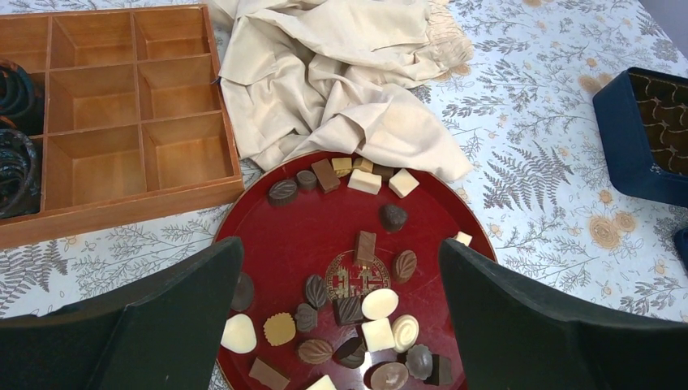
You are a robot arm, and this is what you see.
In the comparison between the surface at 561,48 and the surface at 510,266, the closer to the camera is the surface at 510,266.
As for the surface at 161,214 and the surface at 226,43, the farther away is the surface at 226,43.
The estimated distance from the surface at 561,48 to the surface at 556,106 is 5.5 in.
